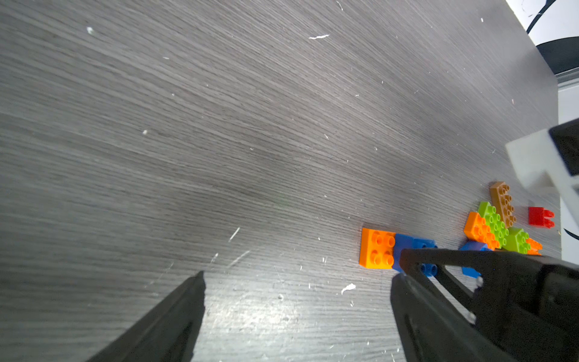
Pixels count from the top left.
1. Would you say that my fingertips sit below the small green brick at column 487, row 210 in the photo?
Yes.
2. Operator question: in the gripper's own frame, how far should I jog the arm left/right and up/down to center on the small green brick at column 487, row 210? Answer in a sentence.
Shift 0.282 m to the right and 0.086 m down.
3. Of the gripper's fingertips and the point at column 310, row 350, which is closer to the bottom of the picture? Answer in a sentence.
The point at column 310, row 350 is closer to the bottom edge than the gripper's fingertips.
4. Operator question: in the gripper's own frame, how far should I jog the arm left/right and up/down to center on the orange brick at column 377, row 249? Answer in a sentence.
In the gripper frame, pointing the fingers straight at the orange brick at column 377, row 249 calls for a shift of 0.078 m to the right and 0.054 m down.
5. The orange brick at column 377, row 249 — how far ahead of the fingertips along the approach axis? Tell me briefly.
About 0.076 m.
